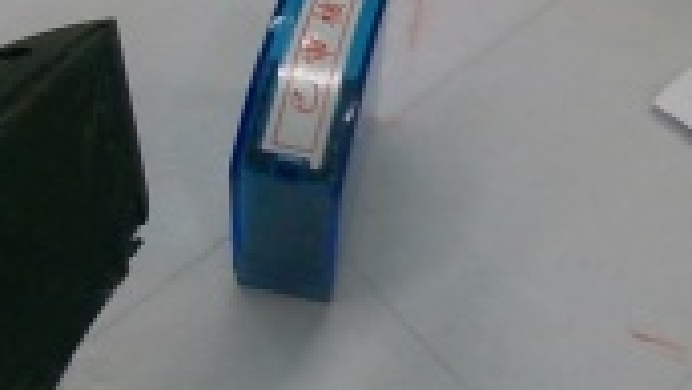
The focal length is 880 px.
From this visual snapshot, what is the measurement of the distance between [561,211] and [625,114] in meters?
0.04

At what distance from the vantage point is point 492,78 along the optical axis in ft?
0.73

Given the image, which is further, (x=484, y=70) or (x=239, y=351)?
(x=484, y=70)

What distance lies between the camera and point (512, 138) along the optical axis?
0.21m

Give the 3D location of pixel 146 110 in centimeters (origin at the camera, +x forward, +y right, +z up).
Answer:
(21.2, -4.5, 2.0)

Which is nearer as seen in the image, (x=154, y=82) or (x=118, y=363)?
(x=118, y=363)

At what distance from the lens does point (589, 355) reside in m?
0.19

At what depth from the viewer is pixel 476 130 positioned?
21.4 cm

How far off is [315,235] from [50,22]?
10.0 centimetres

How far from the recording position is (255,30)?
224mm

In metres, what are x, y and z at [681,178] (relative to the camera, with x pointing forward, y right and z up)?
(0.211, 0.085, 0.004)

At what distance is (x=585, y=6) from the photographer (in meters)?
0.23

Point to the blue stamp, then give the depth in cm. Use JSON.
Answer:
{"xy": [311, 126], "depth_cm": 14.9}

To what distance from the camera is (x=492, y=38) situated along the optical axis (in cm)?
22.7

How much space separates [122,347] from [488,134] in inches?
3.77

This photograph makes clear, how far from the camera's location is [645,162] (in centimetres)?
21.3

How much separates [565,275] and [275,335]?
66mm
